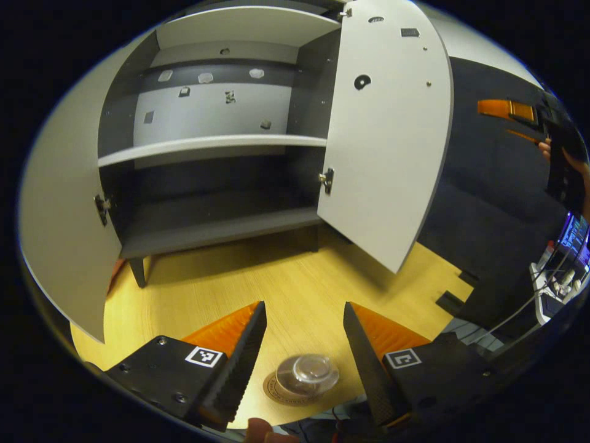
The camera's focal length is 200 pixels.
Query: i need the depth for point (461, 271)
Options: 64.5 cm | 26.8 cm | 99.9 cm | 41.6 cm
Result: 41.6 cm
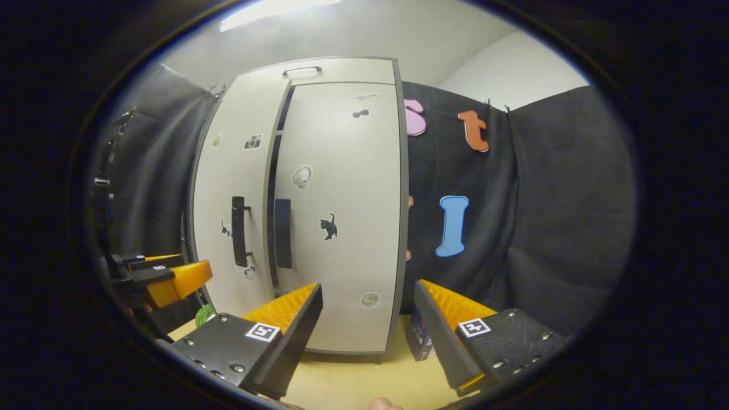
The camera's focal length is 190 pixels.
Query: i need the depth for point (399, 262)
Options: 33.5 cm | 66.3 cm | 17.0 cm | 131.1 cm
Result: 33.5 cm
